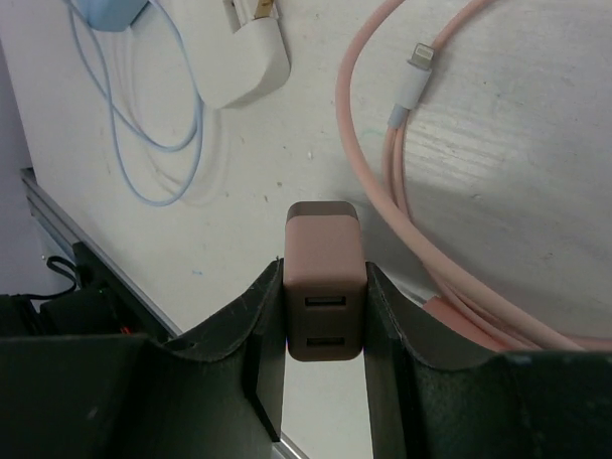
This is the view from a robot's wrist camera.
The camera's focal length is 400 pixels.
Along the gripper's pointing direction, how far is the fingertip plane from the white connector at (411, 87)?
Around 4.2 cm.

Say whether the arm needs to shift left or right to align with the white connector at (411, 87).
Right.

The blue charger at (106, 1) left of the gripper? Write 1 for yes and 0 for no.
1

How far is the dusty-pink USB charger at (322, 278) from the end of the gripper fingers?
Around 2.9 cm.

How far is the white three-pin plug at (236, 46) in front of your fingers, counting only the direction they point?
Around 8.7 cm.

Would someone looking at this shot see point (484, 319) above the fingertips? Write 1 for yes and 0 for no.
0.

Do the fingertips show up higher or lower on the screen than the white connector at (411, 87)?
Lower.

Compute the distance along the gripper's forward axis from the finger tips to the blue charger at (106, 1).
Around 15.4 cm.

